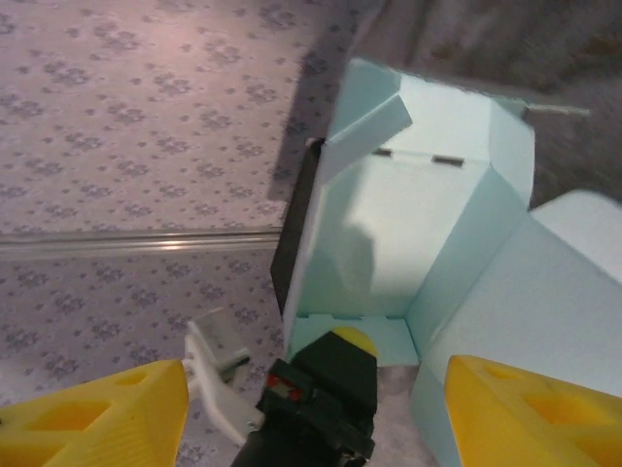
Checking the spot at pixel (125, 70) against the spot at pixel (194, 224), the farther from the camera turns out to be the spot at pixel (194, 224).
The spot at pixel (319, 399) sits 0.20 meters from the camera.
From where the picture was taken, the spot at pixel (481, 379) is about 0.08 meters away.
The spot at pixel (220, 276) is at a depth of 0.82 meters.
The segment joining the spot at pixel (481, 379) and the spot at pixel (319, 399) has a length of 0.14 meters.
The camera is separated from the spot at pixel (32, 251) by 0.72 meters.
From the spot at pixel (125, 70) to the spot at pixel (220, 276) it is 0.44 meters.
